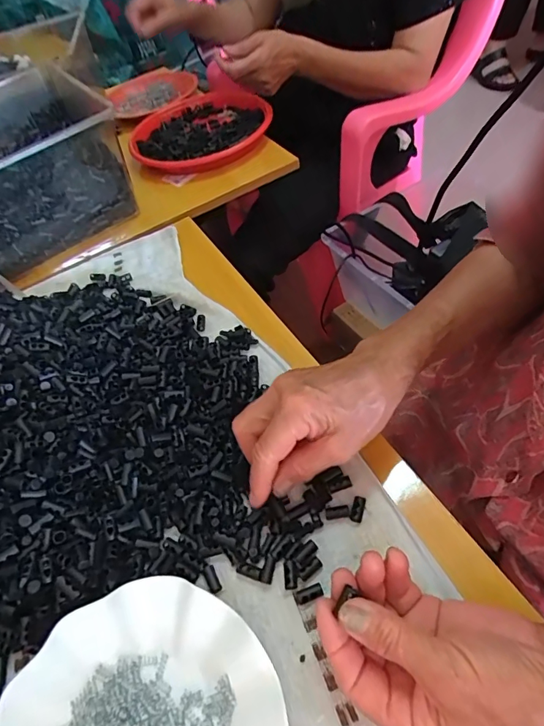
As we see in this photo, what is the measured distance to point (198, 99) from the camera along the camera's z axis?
84.4 cm

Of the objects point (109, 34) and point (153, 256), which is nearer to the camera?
point (153, 256)

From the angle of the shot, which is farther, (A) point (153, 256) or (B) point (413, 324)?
(A) point (153, 256)

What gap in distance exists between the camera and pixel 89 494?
364 mm

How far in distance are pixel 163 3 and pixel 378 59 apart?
389 millimetres

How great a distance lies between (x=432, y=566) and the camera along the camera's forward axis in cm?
31.4

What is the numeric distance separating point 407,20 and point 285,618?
34.56 inches

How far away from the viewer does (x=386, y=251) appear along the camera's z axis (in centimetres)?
83.6

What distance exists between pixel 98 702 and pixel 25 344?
11.95 inches

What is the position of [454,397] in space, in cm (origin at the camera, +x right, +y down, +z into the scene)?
(18.5, 3.5, 45.2)

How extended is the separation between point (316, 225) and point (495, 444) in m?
0.66

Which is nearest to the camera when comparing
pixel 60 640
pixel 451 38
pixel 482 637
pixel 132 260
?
pixel 482 637

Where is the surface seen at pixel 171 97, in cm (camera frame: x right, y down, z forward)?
(-20.1, -52.7, 88.8)

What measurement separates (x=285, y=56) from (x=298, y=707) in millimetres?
801

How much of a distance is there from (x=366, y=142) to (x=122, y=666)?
753 mm

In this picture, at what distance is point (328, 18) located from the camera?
0.78 meters

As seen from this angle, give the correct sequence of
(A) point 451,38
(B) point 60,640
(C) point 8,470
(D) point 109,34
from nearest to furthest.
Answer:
(B) point 60,640
(C) point 8,470
(A) point 451,38
(D) point 109,34

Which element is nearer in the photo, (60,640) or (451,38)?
(60,640)

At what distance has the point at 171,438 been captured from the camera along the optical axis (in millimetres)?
390

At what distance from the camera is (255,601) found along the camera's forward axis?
316 millimetres

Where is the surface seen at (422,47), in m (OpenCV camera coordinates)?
(0.257, -0.538, 0.762)

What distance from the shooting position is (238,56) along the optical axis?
2.191 ft

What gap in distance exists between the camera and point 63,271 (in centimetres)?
58.3
